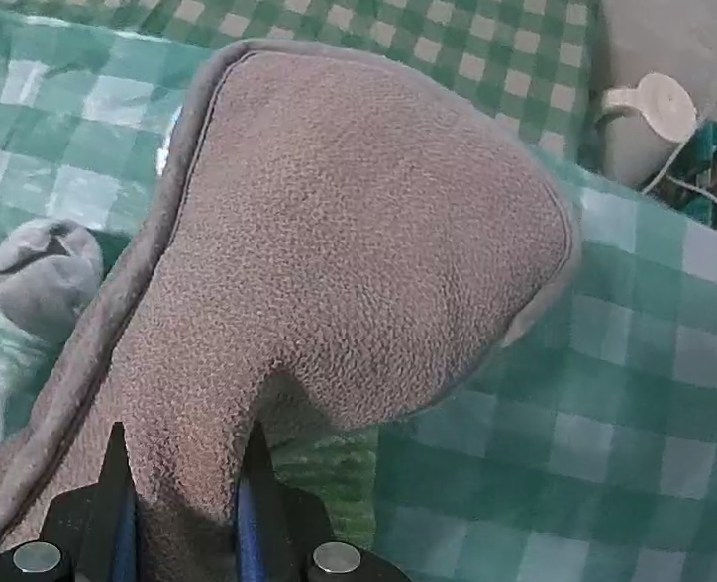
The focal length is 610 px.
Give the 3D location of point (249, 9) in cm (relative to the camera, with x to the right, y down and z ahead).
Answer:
(-12.1, -35.5, 70.5)

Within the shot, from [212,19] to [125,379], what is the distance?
690 millimetres

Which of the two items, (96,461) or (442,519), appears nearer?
(96,461)

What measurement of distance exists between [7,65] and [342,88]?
26.7 cm

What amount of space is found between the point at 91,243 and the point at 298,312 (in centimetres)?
18.5

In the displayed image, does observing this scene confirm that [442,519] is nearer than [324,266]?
No

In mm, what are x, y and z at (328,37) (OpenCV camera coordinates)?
(-24, -310, 710)

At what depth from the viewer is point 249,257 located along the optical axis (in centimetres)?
11.8

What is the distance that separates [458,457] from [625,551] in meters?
0.112

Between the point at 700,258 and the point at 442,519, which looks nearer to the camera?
the point at 442,519

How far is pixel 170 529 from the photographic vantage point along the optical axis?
0.098m

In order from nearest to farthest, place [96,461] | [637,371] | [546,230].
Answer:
[96,461] → [546,230] → [637,371]

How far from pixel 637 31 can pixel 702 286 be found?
0.752 meters

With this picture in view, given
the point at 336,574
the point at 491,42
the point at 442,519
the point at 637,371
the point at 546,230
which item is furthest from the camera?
the point at 491,42

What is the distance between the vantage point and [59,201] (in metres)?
0.287

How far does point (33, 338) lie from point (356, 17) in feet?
1.989

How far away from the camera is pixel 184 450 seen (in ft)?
0.333

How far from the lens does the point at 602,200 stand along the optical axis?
32.0 cm

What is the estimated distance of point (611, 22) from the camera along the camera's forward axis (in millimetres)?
878

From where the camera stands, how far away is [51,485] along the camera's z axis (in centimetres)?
10.8

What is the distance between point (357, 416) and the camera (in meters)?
0.117

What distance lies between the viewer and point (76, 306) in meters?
0.242

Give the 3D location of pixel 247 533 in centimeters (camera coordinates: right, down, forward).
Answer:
(-1.5, 3.5, 8.2)
